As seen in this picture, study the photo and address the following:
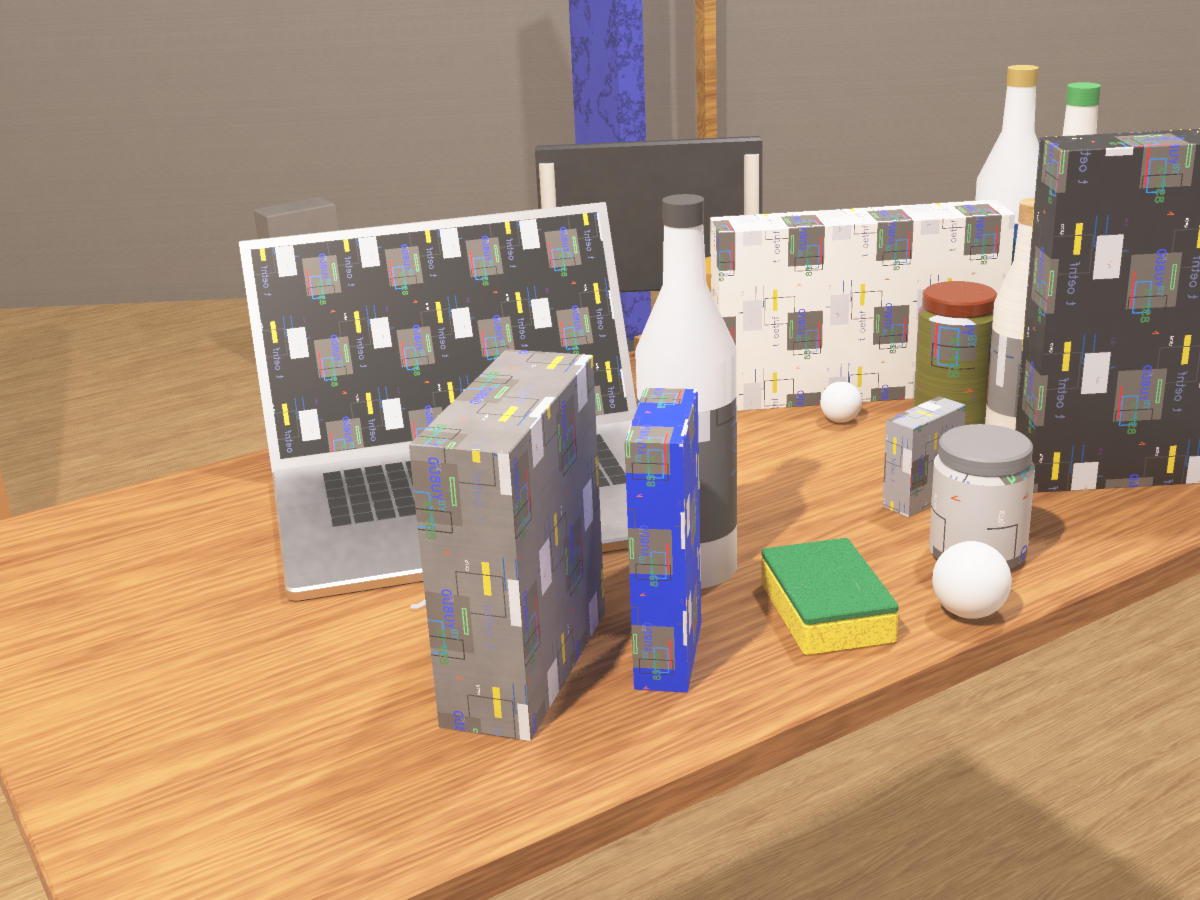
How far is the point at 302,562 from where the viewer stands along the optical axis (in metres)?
1.17

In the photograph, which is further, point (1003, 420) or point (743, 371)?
point (743, 371)

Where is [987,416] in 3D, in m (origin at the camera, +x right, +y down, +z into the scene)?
(0.359, -0.031, 1.333)

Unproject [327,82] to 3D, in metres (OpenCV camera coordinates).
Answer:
(-0.832, -1.123, 4.398)

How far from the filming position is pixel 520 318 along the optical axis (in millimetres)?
1390

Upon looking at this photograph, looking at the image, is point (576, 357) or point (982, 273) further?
point (982, 273)

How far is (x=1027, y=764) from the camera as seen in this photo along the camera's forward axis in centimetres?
229.6

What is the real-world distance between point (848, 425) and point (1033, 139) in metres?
0.36

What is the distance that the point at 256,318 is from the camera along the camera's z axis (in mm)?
1340

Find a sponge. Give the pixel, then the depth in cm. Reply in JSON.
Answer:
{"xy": [829, 596], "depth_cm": 104.6}

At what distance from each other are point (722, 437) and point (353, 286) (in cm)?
45.0

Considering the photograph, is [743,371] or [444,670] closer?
[444,670]

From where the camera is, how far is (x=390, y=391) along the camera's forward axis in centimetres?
136.1

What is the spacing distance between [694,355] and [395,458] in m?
0.40

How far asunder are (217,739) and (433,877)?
216 millimetres

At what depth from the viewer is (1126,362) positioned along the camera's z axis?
1.21 m

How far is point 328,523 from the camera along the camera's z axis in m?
1.23

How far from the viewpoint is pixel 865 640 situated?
103.6 centimetres
